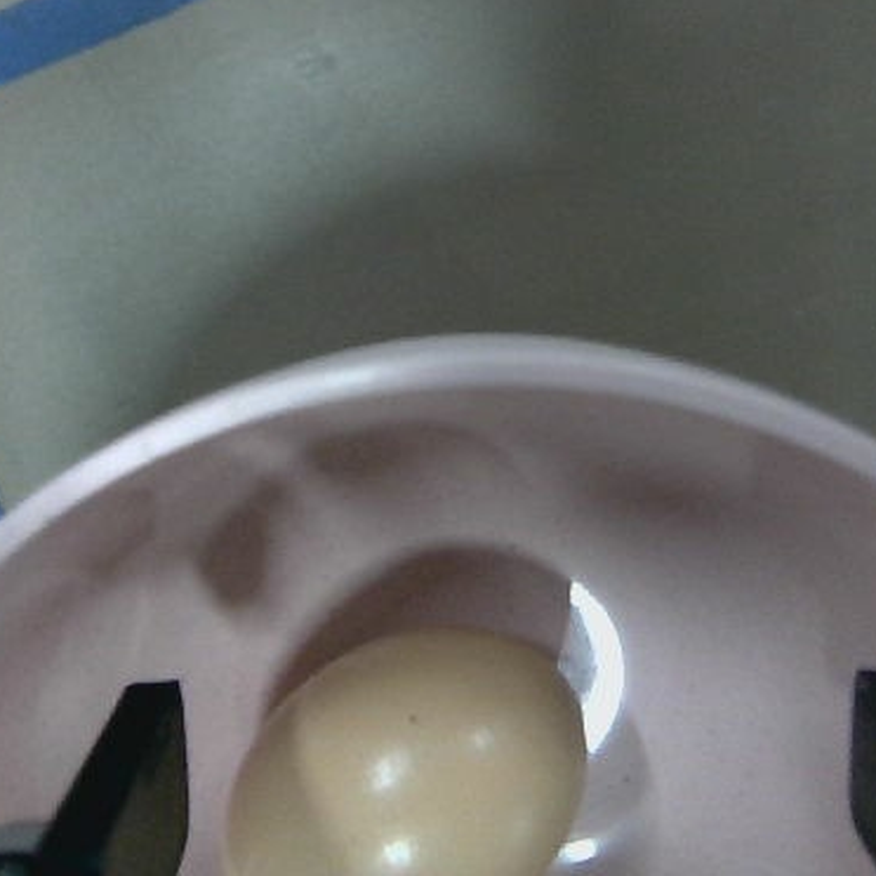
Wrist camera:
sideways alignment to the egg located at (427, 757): Left 12 mm.
